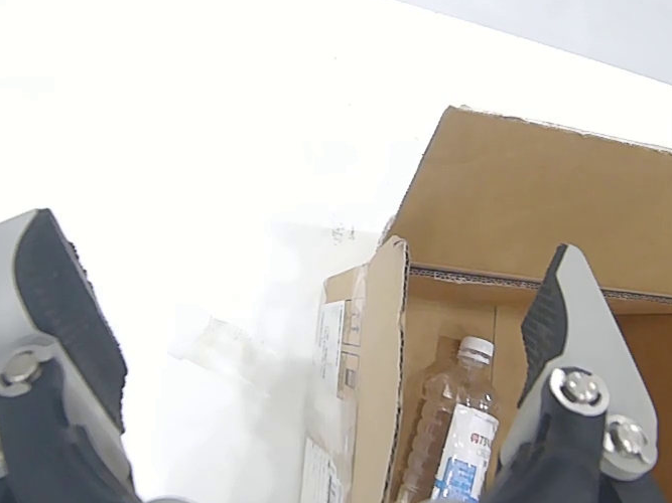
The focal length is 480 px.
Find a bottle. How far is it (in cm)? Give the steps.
Pixel: (446, 463)
Endpoints: (418, 422), (491, 440)
Size in pixels = sqrt((491 - 418)**2 + (440 - 422)**2) = 75 px
Real size ~ 6.4 cm
Distance from the camera = focal length * real size / size in pixels = 480 * 6.4 / 75 = 41.0 cm
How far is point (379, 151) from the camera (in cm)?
51.0
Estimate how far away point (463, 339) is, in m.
0.461
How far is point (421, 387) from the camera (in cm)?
46.5
